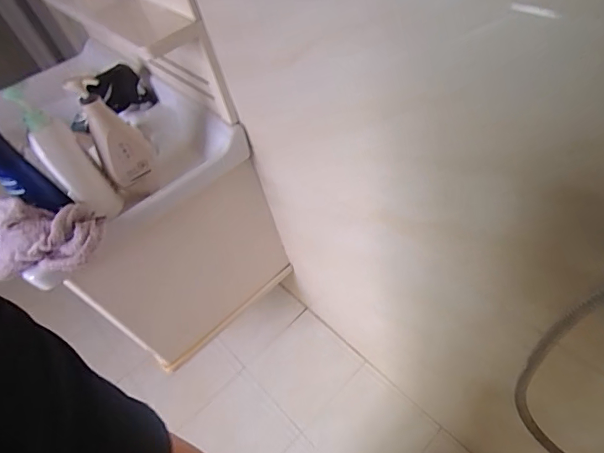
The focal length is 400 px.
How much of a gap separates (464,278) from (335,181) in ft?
0.912

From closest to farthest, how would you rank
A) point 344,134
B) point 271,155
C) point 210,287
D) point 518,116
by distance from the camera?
point 518,116, point 344,134, point 271,155, point 210,287

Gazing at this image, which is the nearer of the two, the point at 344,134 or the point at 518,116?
the point at 518,116

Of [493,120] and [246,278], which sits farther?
[246,278]

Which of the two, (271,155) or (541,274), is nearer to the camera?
(541,274)

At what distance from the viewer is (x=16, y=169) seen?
760 millimetres

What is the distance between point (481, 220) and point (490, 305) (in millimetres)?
172

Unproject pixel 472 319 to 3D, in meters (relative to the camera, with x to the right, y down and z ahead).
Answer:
(0.280, 0.152, 0.624)

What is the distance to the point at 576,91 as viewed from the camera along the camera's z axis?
0.326 metres

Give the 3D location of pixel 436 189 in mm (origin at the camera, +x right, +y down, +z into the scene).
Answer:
(179, -49, 510)

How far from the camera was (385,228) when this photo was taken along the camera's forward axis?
0.664 meters

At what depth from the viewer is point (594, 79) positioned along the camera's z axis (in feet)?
1.017

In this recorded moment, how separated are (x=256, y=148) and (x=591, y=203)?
0.726 metres

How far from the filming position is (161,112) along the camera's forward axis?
1121 millimetres

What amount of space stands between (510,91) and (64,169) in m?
0.785

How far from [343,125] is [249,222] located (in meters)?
0.568

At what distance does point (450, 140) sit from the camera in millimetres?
446

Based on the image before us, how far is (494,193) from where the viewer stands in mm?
436

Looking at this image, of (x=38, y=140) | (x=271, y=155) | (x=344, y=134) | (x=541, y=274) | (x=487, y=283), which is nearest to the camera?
(x=541, y=274)

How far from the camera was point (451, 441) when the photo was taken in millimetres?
1151

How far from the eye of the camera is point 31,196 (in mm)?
775

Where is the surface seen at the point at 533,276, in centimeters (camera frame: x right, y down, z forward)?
(28.3, 6.1, 46.0)

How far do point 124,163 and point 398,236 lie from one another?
57.0 cm
